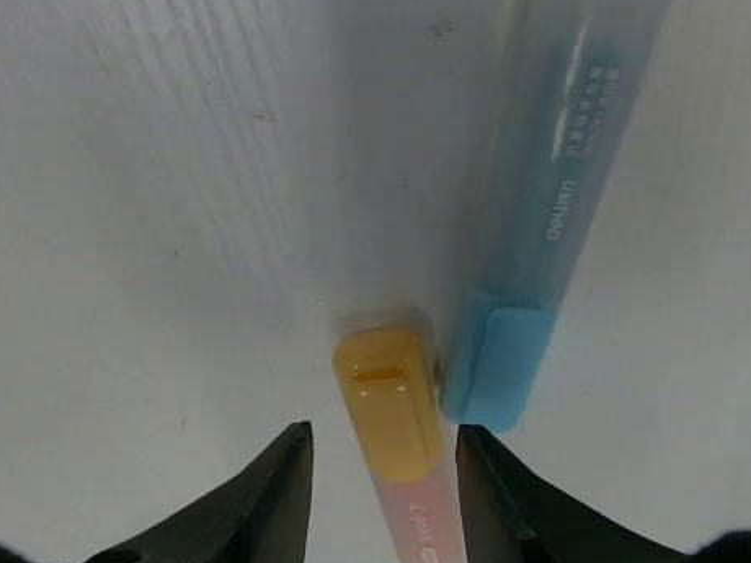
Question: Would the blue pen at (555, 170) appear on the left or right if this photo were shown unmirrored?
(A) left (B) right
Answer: (B)

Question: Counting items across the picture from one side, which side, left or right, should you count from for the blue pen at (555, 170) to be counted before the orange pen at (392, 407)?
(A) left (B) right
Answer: (B)

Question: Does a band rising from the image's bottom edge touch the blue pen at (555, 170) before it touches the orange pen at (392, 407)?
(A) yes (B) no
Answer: (B)

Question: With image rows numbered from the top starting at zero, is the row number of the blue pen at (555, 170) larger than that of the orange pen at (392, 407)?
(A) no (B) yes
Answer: (A)

